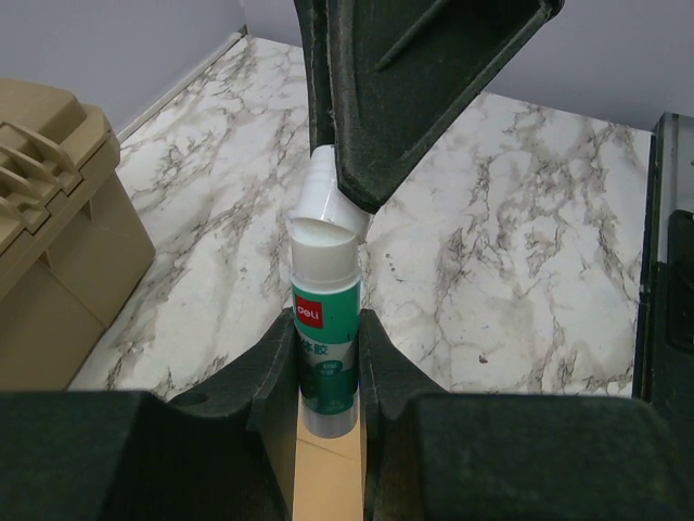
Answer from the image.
Tell me the distance between the surface at (570,47) and the surface at (497,136). Reply in plain English.
Straight line: 16.9 centimeters.
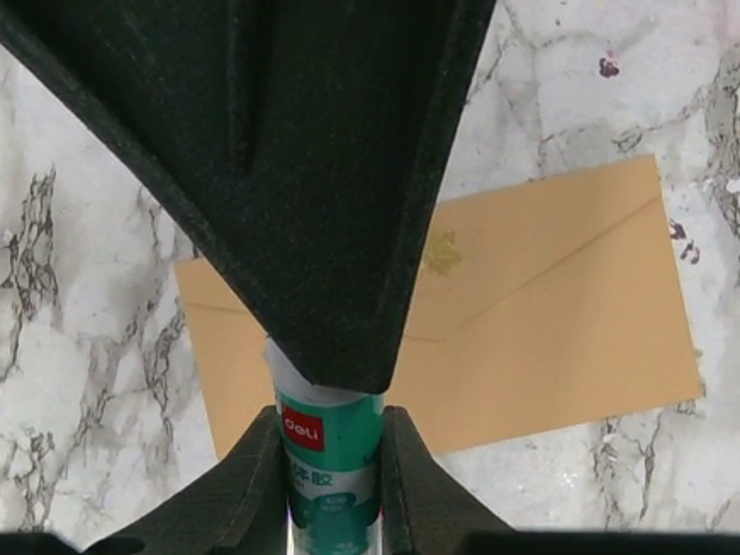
Tell me the distance between the surface at (671,319) and the surface at (494,258). Reply in plain English.
Straight line: 8.3 centimeters.
